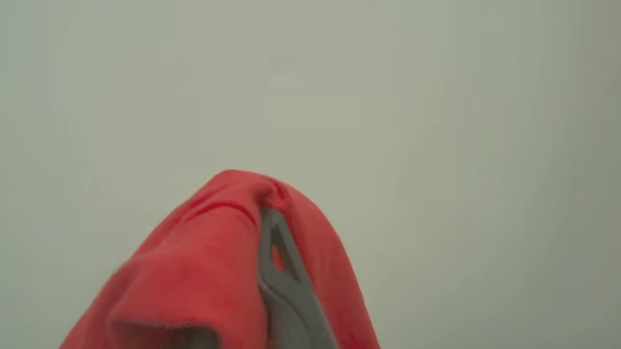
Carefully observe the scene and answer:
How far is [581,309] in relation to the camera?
80.9 cm

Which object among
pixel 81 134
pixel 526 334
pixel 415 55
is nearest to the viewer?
pixel 81 134

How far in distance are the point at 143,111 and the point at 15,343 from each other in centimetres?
40.5

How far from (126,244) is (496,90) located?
0.602m

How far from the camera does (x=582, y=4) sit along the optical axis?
0.625 m

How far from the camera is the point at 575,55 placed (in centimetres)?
64.7

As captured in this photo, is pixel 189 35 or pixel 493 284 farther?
pixel 493 284

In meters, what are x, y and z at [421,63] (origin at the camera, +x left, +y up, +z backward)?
(-0.156, 0.157, -0.593)

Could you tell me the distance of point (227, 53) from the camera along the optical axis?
20.51 inches

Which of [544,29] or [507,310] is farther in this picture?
[507,310]

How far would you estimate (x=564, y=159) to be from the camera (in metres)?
0.701

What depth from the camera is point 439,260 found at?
68.6 cm

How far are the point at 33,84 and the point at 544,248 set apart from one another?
34.01 inches

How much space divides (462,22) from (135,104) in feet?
1.537

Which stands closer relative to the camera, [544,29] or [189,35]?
[189,35]

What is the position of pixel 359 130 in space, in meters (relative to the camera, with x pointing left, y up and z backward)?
(-0.071, 0.064, -0.595)

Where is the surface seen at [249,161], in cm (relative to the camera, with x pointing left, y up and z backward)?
(8.9, 1.9, -56.0)

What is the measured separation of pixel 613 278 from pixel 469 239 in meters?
0.375

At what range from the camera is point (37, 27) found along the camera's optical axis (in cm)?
45.3

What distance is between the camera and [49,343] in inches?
20.82

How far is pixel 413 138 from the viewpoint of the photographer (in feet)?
2.033

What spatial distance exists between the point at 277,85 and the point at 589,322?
806mm

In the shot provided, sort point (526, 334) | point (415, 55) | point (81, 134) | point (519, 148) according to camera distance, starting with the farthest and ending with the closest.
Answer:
point (526, 334), point (519, 148), point (415, 55), point (81, 134)
